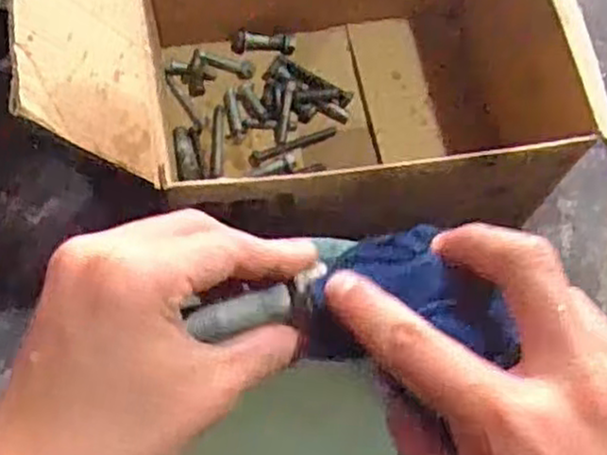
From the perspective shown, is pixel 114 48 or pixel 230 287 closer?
pixel 230 287

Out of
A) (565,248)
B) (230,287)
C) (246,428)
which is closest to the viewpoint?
(230,287)

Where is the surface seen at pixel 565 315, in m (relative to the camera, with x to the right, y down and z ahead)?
(0.079, 0.027, 0.227)

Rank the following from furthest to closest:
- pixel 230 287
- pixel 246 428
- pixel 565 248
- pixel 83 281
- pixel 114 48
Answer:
pixel 565 248 → pixel 246 428 → pixel 114 48 → pixel 230 287 → pixel 83 281

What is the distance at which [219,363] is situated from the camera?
0.844ft

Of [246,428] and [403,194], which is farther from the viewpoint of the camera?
[246,428]

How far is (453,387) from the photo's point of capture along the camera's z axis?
0.224 metres

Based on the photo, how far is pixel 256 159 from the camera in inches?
34.04

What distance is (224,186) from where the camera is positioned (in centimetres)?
64.8

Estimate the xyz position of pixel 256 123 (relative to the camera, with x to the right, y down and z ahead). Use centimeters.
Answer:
(-5.6, -12.4, 88.5)

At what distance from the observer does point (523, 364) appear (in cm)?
23.3

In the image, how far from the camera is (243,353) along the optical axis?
268mm

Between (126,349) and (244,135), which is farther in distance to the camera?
(244,135)

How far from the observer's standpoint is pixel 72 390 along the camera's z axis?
0.231m

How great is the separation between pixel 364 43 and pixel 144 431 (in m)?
0.776

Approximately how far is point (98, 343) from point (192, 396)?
0.125 feet

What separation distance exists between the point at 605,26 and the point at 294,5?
41.5 cm

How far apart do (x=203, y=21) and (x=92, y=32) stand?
0.327 m

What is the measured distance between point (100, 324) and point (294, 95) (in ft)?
2.189

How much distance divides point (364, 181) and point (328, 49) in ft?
1.074

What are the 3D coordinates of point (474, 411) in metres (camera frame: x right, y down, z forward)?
(0.050, 0.053, 0.218)

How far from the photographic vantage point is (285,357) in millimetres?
282

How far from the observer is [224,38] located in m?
0.941
